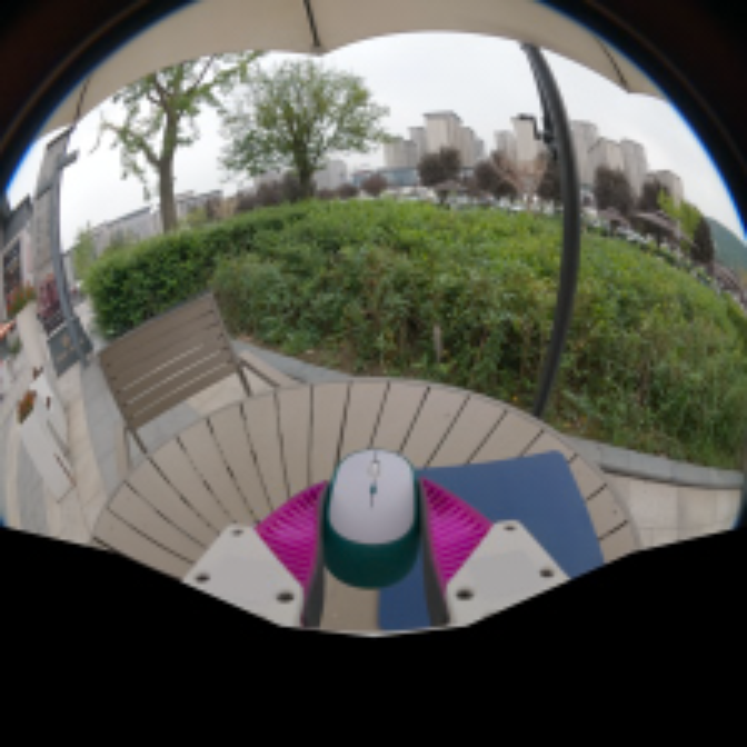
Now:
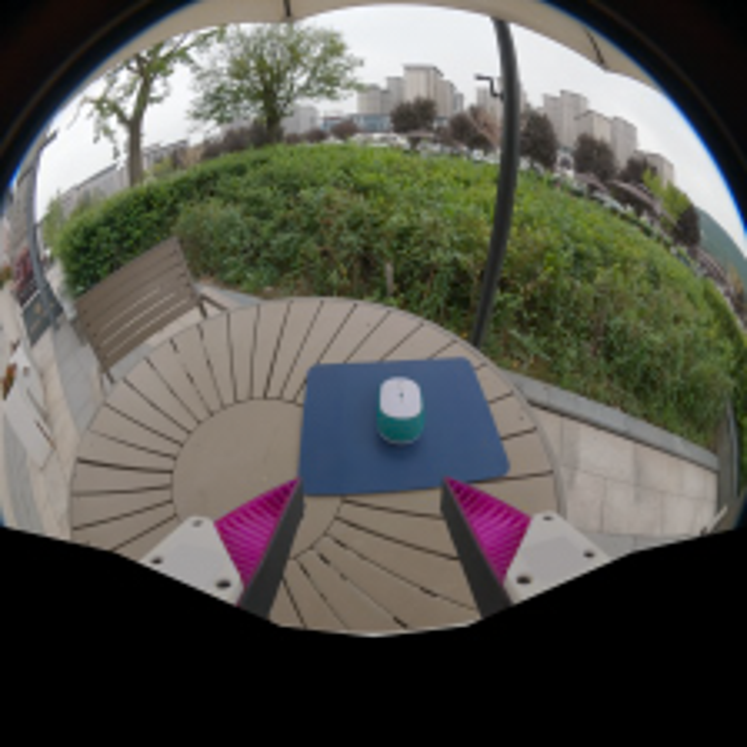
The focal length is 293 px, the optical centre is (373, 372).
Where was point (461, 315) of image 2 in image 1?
[512, 378]
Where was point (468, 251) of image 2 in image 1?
[519, 311]
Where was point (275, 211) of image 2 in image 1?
[315, 269]
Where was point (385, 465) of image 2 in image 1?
hidden
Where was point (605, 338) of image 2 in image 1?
[650, 385]
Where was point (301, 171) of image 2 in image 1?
[340, 228]
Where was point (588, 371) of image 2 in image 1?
[636, 423]
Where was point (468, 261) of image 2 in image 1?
[521, 322]
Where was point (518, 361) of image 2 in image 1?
[571, 422]
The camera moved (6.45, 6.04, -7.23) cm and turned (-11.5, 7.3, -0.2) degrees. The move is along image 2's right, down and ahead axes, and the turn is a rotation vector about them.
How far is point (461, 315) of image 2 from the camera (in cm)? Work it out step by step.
In image 1: (512, 378)
Lens distortion: too large to triangulate
Estimated depth ≈ 157.7 cm
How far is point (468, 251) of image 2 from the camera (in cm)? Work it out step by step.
In image 1: (519, 311)
Lens distortion: too large to triangulate
Estimated depth ≈ 134.0 cm
